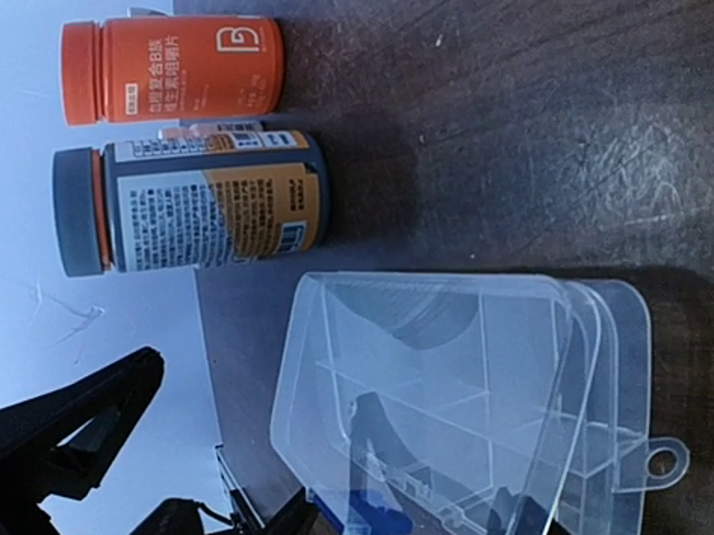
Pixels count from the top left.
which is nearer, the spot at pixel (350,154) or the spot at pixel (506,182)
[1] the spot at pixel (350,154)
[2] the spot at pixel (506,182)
[2] the spot at pixel (506,182)
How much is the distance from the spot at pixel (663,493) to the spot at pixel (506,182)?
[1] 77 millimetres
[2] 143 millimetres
[1] 77 millimetres
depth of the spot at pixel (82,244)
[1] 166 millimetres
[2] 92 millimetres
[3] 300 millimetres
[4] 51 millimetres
[1] 166 millimetres
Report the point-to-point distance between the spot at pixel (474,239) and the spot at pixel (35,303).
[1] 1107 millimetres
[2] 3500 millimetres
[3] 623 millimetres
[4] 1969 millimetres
[3] 623 millimetres
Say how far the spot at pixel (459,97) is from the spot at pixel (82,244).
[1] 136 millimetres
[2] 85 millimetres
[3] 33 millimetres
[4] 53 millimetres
[1] 136 millimetres
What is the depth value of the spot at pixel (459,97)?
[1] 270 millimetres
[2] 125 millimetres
[2] 125 millimetres
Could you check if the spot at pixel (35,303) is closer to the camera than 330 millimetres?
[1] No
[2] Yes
[1] No
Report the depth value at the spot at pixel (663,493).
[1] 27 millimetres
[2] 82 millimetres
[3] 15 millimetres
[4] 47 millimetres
[2] 82 millimetres
